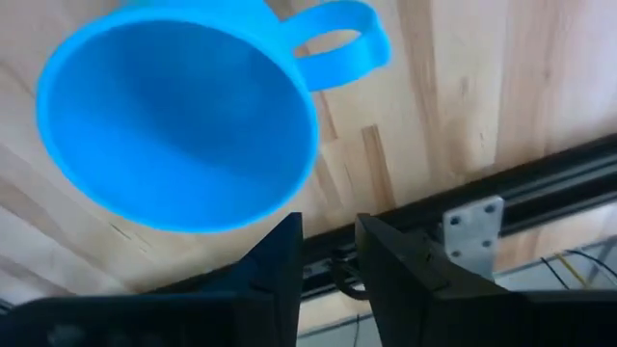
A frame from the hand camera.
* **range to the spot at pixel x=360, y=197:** 27.4 cm
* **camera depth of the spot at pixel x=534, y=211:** 28.9 cm
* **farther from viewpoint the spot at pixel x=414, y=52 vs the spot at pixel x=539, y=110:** the spot at pixel x=539, y=110
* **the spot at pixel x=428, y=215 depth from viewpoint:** 26.6 cm
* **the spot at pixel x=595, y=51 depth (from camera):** 21.2 cm
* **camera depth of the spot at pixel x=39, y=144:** 19.5 cm
